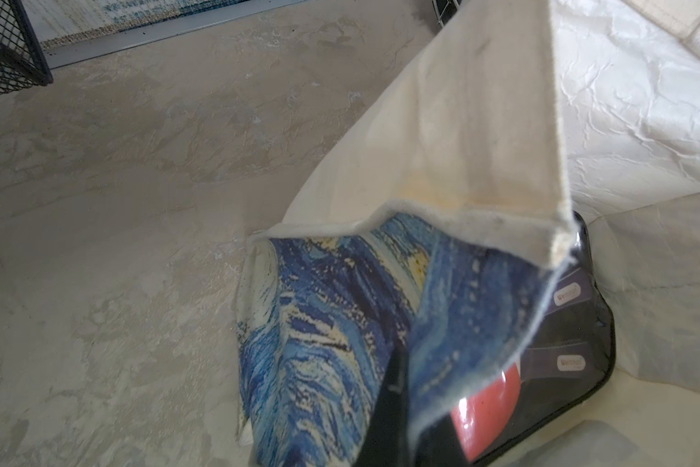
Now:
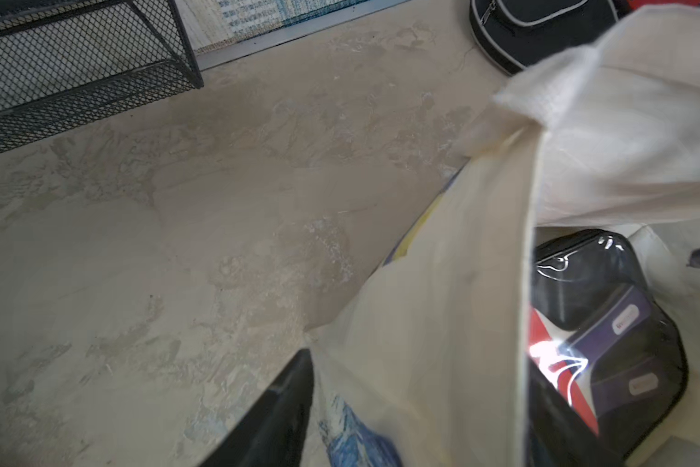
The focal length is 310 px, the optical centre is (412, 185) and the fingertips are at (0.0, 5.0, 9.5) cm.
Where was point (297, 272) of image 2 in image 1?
[199, 310]
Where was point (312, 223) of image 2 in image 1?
[219, 247]
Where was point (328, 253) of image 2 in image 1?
[240, 282]
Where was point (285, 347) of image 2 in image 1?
[184, 405]
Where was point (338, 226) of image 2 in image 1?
[253, 249]
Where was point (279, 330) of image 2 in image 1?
[176, 384]
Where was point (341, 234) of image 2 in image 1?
[257, 258]
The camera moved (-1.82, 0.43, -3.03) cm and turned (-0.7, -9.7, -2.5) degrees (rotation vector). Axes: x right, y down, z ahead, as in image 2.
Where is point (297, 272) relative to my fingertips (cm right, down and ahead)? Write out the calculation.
Match in image 1: (199, 310)
Lens distortion: small
With the camera's turn undone = (199, 310) rotated by (0.7, 9.7, 2.5) degrees = (265, 287)
Parallax in x = 265 - 297 = -32 px
Pixels from centre = 265 - 412 = -147 px
Depth = (focal length · move right - pixels from centre · move ahead) / parallax = (310 · (-1.82) - (-147) · (-3.03)) / (-32) = (-564.2 - 445.41) / (-32) = -1009.61 / (-32) = 31.6 cm
Right of the camera ≈ -11.7 cm
Down from the camera ≈ 8.4 cm
Offset = (right, down, depth) - fingertips = (-11.7, 8.4, 31.6) - (0.0, 5.0, 9.5) = (-11.7, 3.4, 22.1) cm
Between the fingers? no
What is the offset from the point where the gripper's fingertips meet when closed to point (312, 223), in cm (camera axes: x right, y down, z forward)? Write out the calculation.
Match in image 1: (219, 247)
Lens distortion: small
With the camera's turn undone = (219, 247) rotated by (0.7, 9.7, 2.5) degrees = (284, 231)
Parallax in x = 284 - 312 = -28 px
Pixels from centre = 284 - 412 = -128 px
Depth = (focal length · move right - pixels from centre · move ahead) / parallax = (310 · (-1.82) - (-128) · (-3.03)) / (-28) = (-564.2 - 387.84) / (-28) = -952.04 / (-28) = 34.0 cm
Right of the camera ≈ -10.9 cm
Down from the camera ≈ 3.9 cm
Offset = (right, down, depth) - fingertips = (-10.9, 3.9, 34.0) - (0.0, 5.0, 9.5) = (-10.9, -1.1, 24.5) cm
Between the fingers? no
